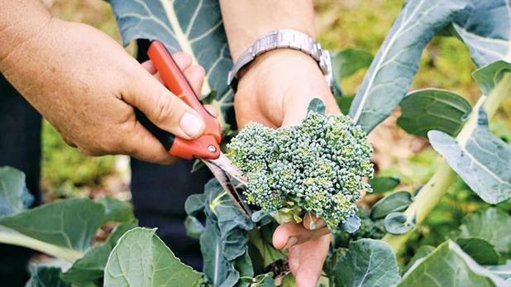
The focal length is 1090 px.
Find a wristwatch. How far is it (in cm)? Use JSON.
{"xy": [283, 43], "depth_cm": 98.7}
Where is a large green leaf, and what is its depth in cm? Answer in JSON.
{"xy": [478, 160], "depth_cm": 95.1}
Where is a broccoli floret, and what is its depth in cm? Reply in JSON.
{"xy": [305, 166], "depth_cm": 80.4}
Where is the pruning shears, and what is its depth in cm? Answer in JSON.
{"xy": [197, 145], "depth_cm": 93.8}
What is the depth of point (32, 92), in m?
0.96
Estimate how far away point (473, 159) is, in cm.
95.3
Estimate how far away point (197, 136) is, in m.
0.93
